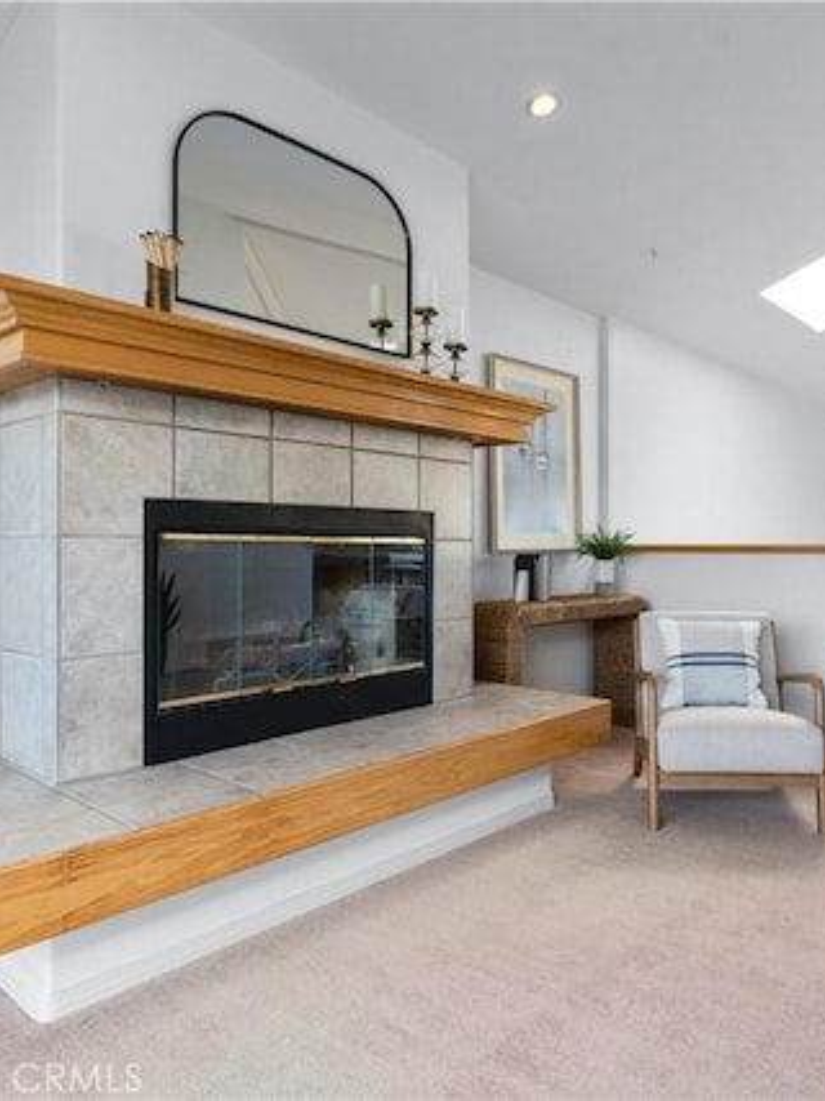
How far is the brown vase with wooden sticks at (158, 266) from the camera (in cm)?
223.2
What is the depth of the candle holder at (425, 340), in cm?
292.0
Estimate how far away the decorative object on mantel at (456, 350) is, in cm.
313.9
